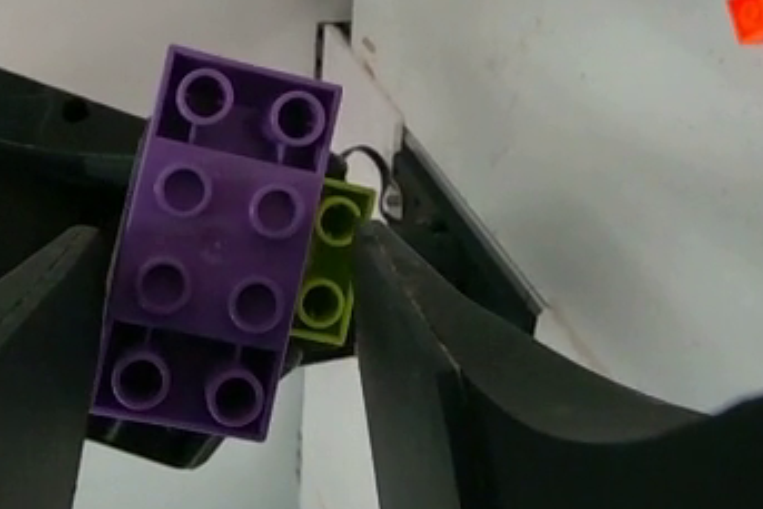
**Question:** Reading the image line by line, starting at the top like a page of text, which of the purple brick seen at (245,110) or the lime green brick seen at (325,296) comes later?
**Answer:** The lime green brick

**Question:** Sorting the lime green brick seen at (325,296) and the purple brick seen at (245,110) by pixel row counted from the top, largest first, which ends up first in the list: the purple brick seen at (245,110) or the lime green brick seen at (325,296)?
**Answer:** The lime green brick

